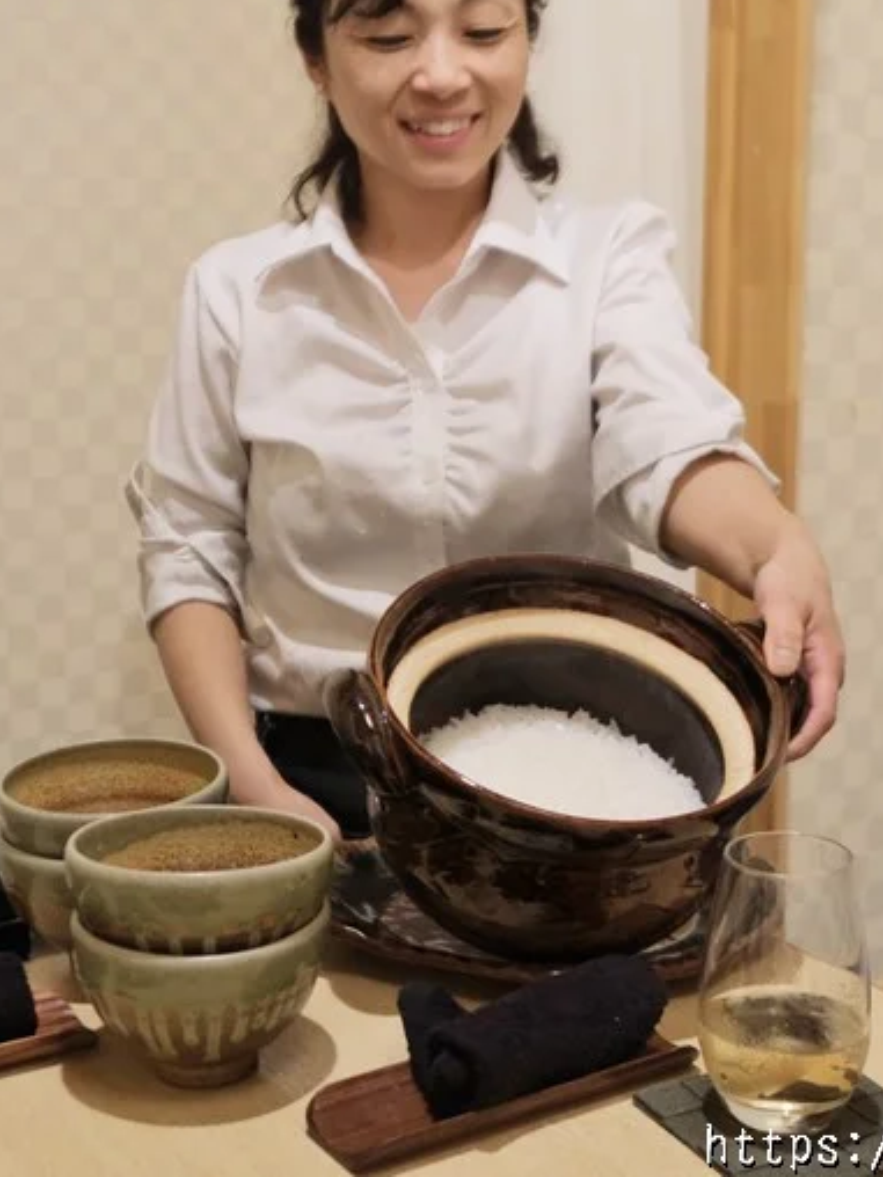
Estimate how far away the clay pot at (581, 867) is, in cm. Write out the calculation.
Opposite edges: (329, 704), (808, 704)
Actual size: about 32.3 cm
Size in the image = 808 - 329 = 479 px
Focal length: about 1810 px
Distance from the camera = focal length * actual size / size in the image = 1810 * 32.3 / 479 = 122.1 cm
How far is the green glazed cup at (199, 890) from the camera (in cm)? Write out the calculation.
Opposite edges: (64, 873), (333, 873)
Actual size: about 15.5 cm
Size in the image = 333 - 64 = 269 px
Distance from the camera = focal length * actual size / size in the image = 1810 * 15.5 / 269 = 104.3 cm
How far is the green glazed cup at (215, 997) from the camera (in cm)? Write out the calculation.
Opposite edges: (70, 963), (322, 963)
Actual size: about 14.6 cm
Size in the image = 322 - 70 = 252 px
Distance from the camera = focal length * actual size / size in the image = 1810 * 14.6 / 252 = 104.9 cm
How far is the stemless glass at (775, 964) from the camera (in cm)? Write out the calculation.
Opposite edges: (785, 831), (785, 1134)
Actual size: about 16.9 cm
Size in the image = 1134 - 831 = 303 px
Distance from the camera = focal length * actual size / size in the image = 1810 * 16.9 / 303 = 101.0 cm
